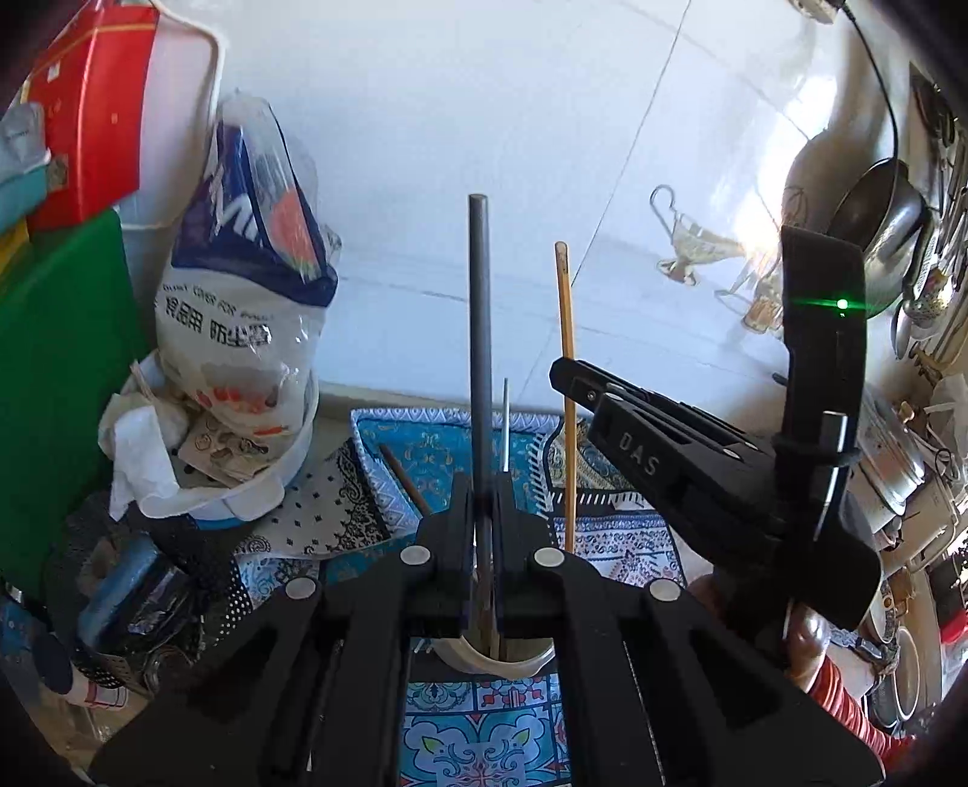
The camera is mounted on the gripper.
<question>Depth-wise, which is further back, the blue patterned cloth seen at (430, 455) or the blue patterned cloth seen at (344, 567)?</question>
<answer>The blue patterned cloth seen at (430, 455).</answer>
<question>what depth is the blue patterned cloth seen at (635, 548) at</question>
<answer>Around 15.1 inches.</answer>
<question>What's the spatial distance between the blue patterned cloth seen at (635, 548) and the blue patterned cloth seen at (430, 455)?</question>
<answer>Around 10.4 inches.</answer>
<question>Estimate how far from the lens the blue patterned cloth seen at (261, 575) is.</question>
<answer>Around 9.9 inches.</answer>
